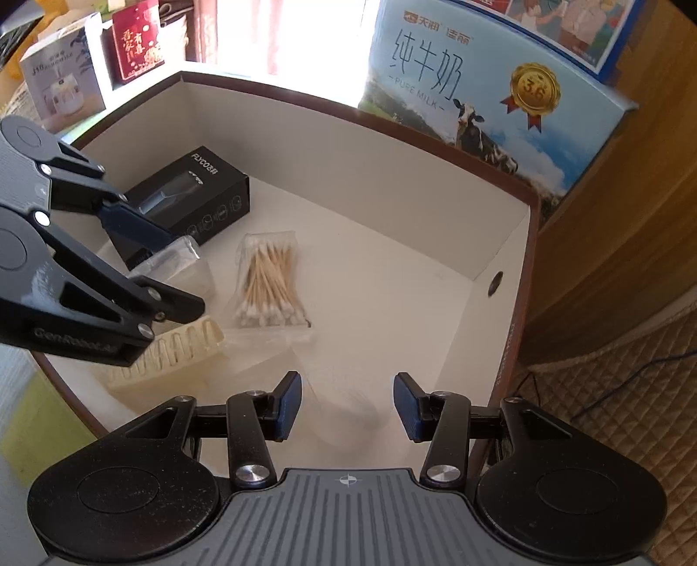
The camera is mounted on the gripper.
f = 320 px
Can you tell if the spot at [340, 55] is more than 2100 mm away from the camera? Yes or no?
No
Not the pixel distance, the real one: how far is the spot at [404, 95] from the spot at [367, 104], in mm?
67
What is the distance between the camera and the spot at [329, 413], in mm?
221
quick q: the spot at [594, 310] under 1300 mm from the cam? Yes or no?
Yes
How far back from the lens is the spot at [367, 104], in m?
0.355
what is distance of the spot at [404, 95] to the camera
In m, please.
0.304
